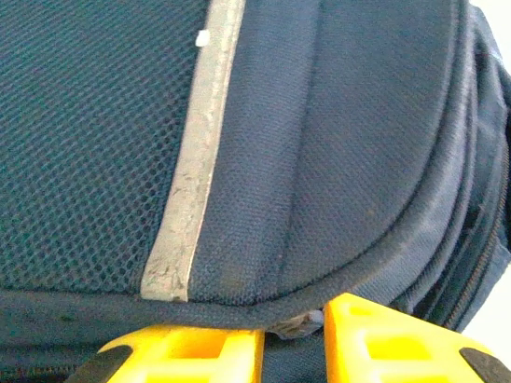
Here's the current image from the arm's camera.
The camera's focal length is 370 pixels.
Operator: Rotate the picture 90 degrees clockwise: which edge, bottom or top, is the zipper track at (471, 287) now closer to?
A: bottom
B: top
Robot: A: bottom
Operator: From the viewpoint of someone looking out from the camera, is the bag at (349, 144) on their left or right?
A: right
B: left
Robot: A: right
